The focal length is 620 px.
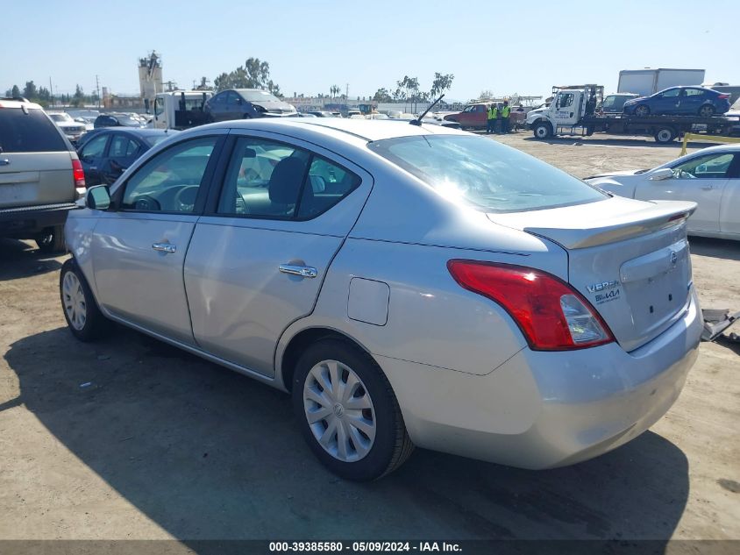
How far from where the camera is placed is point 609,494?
3046 millimetres

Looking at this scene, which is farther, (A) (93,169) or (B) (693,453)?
(A) (93,169)

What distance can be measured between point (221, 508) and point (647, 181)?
7.87m

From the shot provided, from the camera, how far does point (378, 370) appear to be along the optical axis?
285 cm

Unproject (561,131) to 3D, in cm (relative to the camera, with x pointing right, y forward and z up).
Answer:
(1047, 3401, 795)

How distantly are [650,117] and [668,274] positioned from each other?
31.2 metres

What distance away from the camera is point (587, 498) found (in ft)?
9.88

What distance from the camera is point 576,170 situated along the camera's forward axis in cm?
1929

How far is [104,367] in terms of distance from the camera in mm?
4565

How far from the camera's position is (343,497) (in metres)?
3.01

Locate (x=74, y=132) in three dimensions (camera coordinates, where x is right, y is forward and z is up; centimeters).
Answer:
(-1317, 2776, 646)

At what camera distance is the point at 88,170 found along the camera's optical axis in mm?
10356

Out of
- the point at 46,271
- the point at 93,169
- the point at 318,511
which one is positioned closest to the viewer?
the point at 318,511

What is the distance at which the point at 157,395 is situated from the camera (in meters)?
4.13

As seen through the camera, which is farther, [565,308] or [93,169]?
[93,169]

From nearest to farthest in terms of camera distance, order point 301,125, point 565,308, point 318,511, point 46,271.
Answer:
point 565,308 → point 318,511 → point 301,125 → point 46,271

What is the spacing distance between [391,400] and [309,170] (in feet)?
4.26

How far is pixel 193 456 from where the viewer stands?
3.39m

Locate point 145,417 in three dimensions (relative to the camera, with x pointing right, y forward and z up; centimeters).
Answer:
(-138, 382, -86)

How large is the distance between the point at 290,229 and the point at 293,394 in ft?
2.87

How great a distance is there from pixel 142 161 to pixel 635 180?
23.2 ft

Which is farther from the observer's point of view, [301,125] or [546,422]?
[301,125]

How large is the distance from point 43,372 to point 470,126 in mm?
39139
